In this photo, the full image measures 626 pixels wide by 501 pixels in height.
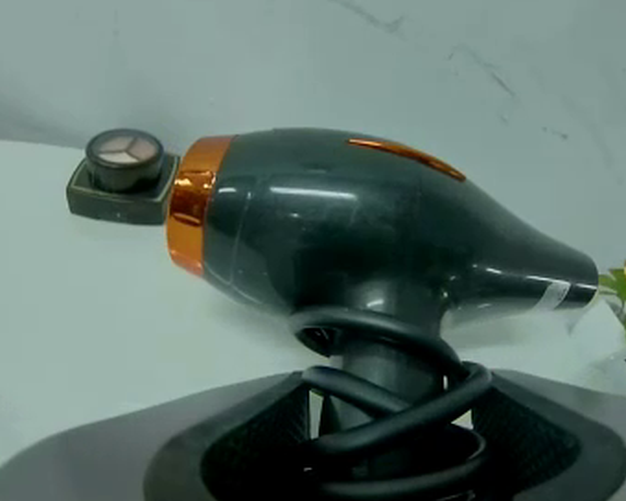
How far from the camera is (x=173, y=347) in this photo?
144mm

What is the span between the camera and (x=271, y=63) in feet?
0.562

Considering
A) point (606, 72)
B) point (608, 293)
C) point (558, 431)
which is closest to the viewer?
point (558, 431)

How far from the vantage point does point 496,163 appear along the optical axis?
21.9 centimetres

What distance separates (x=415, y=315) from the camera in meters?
0.098

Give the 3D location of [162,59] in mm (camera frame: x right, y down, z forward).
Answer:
(-109, -125, 166)

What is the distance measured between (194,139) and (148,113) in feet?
0.129

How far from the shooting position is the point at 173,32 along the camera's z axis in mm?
154

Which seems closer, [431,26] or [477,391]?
[477,391]

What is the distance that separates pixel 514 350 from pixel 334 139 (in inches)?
9.14

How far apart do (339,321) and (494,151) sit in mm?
226

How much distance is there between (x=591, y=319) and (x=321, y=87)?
1.270ft

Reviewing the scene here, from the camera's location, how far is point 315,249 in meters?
0.104

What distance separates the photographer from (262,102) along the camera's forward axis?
0.620 ft

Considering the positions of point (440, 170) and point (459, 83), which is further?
point (459, 83)

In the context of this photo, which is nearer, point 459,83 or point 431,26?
point 431,26

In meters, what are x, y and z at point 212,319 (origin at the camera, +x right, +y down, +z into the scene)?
(-0.058, 0.039, 0.160)

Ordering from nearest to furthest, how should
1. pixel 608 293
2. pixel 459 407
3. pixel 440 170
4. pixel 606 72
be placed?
pixel 459 407
pixel 440 170
pixel 606 72
pixel 608 293

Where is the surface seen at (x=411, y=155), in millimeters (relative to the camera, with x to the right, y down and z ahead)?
(39, -39, 104)

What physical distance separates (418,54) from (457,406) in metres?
0.214

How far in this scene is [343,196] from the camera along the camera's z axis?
0.100m

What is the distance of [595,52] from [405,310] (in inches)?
11.72

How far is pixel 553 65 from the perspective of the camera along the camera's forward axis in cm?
15.1
